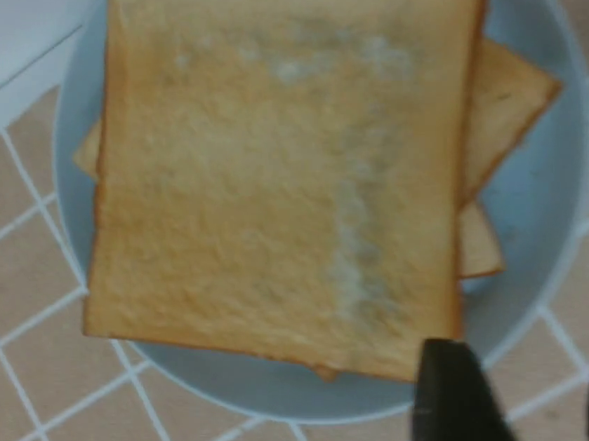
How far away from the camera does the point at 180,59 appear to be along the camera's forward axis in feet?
0.677

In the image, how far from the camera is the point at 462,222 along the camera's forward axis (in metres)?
0.201

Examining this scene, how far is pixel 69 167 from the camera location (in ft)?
0.805

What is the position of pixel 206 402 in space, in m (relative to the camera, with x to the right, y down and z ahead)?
(-0.033, 0.069, 0.238)

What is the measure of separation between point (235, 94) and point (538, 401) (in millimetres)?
141

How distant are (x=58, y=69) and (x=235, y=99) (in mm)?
111

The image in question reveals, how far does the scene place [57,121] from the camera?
0.802 feet

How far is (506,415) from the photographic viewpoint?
214 mm

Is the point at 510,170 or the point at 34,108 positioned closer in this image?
the point at 510,170

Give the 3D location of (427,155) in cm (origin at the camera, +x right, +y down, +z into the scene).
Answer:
(4.0, -2.0, 19.0)

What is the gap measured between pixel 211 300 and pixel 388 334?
0.054m

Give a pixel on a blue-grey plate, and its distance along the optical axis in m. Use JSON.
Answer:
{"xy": [532, 200], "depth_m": 0.207}

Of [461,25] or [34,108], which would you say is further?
[34,108]

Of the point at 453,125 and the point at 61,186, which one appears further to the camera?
the point at 61,186

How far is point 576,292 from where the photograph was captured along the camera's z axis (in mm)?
211

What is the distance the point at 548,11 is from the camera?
0.667 feet

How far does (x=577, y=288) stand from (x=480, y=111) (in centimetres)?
7.0

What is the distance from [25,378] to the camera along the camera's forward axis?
25.8 cm
